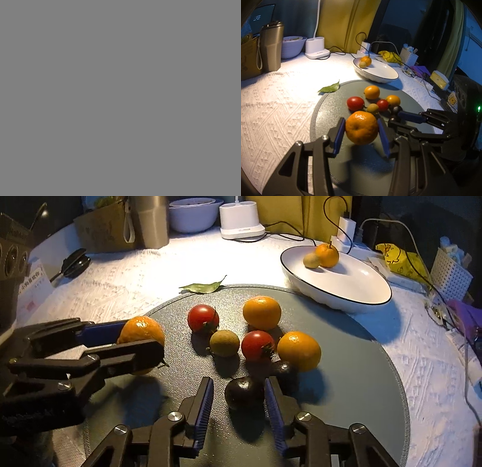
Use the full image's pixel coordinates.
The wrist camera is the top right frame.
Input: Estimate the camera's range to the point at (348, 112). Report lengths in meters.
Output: 0.177 m
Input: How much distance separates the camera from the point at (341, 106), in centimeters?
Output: 18.3 cm
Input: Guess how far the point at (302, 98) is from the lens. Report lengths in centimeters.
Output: 16.7 cm
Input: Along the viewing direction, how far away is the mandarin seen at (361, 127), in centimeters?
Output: 10.1 cm
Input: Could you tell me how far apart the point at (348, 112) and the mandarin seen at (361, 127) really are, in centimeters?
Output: 8.0 cm
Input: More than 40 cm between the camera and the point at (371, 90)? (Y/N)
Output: N
